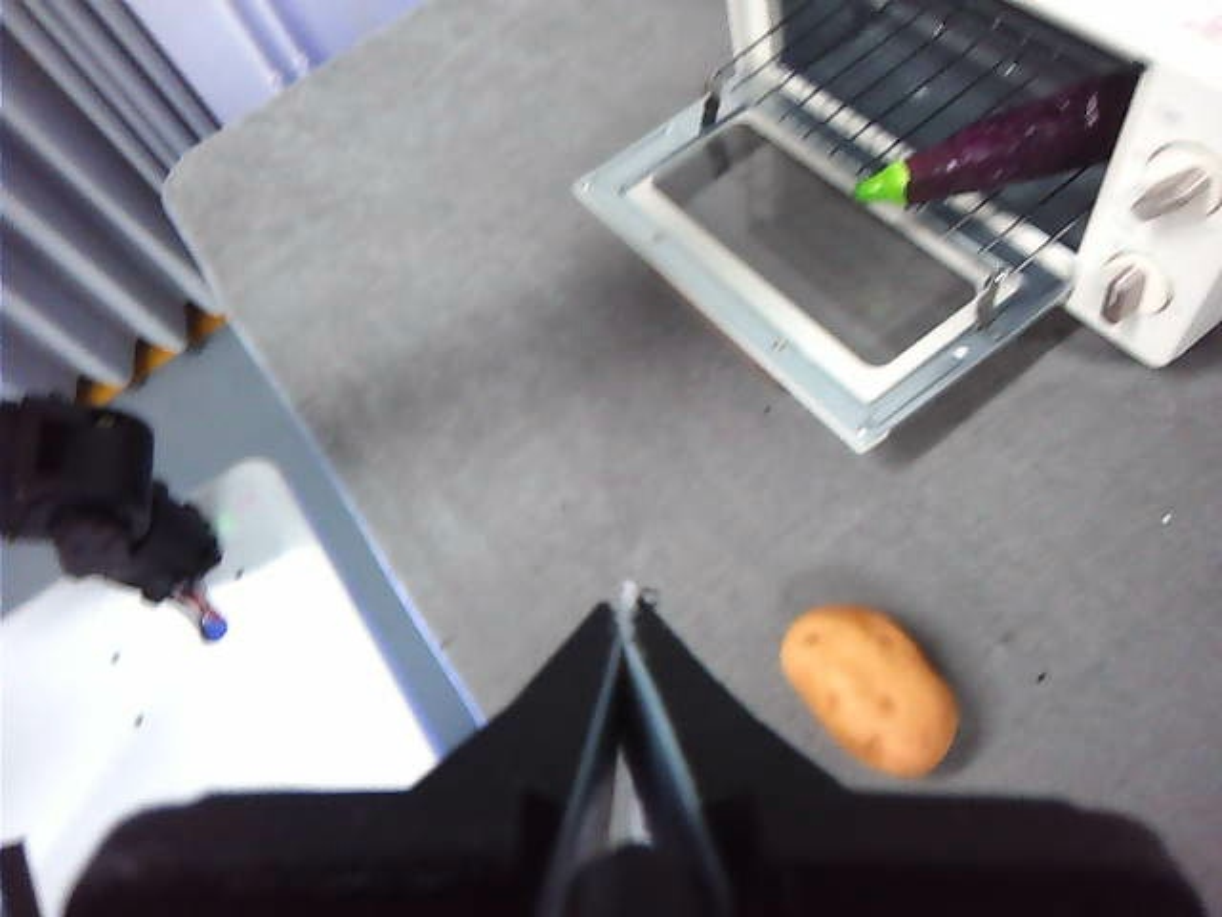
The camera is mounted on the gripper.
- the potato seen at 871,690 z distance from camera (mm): 407
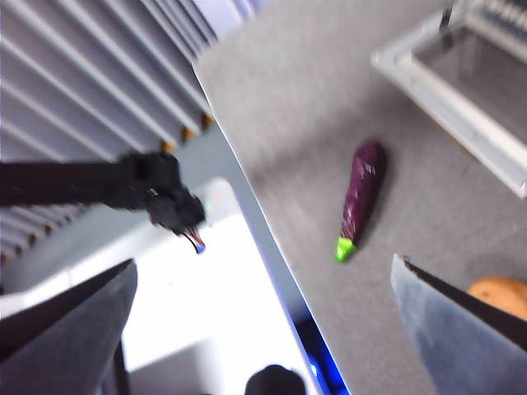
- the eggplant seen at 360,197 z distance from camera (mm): 468
